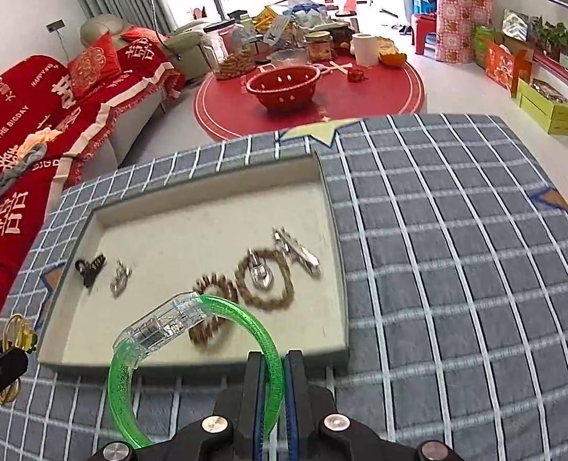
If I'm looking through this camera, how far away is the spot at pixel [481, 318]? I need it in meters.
Close to 0.205 m.

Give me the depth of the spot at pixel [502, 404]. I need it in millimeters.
The spot at pixel [502, 404] sits about 157 mm away.

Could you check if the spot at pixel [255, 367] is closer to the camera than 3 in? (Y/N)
N

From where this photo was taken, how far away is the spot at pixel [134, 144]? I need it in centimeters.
I'd say 188.6 cm.

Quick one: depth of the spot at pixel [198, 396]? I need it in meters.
Somewhere near 0.210 m.

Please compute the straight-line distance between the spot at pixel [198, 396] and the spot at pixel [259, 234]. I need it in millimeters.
approx 158 mm

